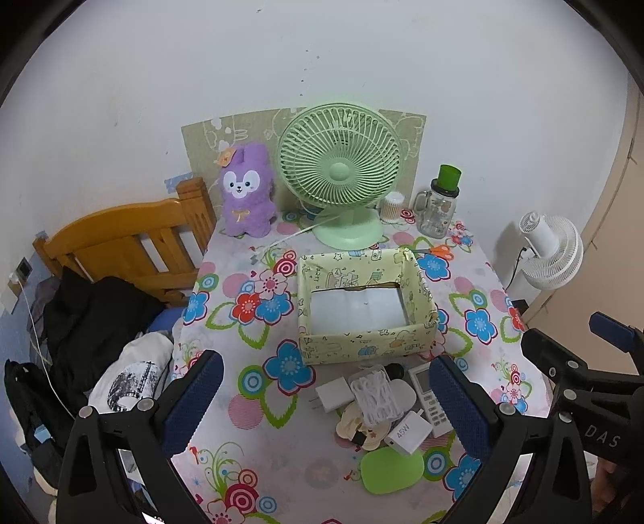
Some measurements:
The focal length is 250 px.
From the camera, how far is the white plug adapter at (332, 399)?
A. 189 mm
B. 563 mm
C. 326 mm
C
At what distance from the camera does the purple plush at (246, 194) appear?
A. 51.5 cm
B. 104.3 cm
A
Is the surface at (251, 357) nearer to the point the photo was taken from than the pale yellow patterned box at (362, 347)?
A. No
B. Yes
A
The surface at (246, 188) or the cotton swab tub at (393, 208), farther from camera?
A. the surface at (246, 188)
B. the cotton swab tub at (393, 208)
B
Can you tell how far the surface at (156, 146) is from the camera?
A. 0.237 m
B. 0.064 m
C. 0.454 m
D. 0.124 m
C
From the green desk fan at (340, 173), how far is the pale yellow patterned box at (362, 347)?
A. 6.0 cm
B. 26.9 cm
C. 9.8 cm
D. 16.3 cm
B
